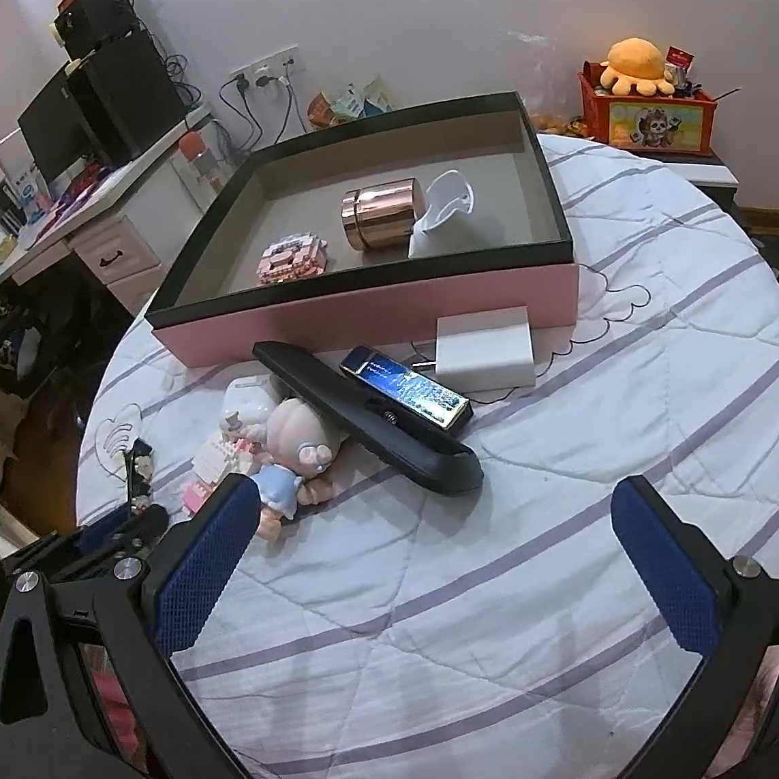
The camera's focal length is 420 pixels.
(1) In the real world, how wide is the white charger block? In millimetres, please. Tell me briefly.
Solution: Maybe 49mm.
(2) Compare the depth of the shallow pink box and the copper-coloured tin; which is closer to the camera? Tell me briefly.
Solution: The shallow pink box, by the look of it.
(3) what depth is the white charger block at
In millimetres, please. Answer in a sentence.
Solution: I'd say 211mm.
